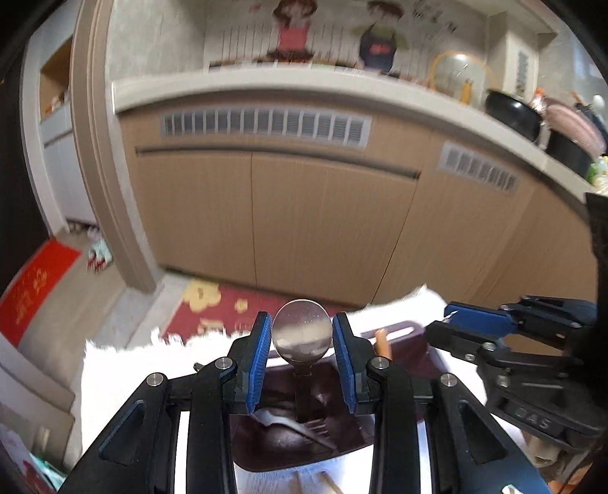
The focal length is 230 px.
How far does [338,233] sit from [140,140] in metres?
0.72

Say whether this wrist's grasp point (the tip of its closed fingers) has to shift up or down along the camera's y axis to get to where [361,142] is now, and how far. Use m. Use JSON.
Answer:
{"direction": "up", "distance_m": 0.314}

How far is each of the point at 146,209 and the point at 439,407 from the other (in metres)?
0.98

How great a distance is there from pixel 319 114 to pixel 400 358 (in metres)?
0.52

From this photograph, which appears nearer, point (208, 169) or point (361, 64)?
point (208, 169)

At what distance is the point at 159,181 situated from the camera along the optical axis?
25.78 inches

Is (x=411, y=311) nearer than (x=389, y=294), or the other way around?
(x=411, y=311)

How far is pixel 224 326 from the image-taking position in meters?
0.87

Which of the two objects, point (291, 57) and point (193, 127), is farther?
point (291, 57)

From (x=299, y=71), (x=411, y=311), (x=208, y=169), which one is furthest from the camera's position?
(x=208, y=169)

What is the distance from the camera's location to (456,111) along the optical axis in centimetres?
37.1

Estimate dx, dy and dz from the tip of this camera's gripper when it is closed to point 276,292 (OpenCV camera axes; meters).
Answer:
(-0.106, 0.100, 0.812)

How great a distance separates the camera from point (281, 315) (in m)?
0.12

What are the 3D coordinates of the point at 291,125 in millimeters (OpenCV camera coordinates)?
(-28, -322, 503)

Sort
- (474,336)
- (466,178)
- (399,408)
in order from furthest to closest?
1. (466,178)
2. (474,336)
3. (399,408)

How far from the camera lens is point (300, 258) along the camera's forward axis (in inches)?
30.58

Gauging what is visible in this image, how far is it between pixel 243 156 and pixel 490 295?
0.95 meters

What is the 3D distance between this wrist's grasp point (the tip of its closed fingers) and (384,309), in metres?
0.25

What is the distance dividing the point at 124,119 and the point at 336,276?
0.93 metres

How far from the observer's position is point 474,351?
0.10 meters

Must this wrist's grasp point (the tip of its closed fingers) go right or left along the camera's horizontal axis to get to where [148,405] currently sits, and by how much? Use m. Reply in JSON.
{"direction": "left", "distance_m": 0.048}

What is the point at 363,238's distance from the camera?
0.68 m

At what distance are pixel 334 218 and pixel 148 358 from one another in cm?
56.3

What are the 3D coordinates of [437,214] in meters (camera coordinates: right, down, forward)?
(0.383, -0.125, 0.581)

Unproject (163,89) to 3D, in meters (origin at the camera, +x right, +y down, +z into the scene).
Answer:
(-0.379, -0.461, 0.429)

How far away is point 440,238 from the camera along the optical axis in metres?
0.63

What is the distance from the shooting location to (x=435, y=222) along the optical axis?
59.7 cm
